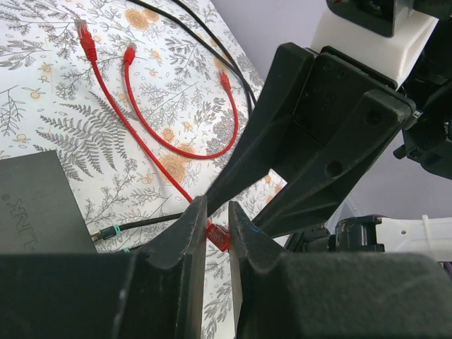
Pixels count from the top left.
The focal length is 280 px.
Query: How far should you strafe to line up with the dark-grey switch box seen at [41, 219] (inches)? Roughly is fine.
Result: 7 left
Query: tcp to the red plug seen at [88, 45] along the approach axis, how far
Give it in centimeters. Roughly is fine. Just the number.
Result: 27
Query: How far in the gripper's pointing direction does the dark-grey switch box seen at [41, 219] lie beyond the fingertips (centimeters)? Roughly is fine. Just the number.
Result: 5
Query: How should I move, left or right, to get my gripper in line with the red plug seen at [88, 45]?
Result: left
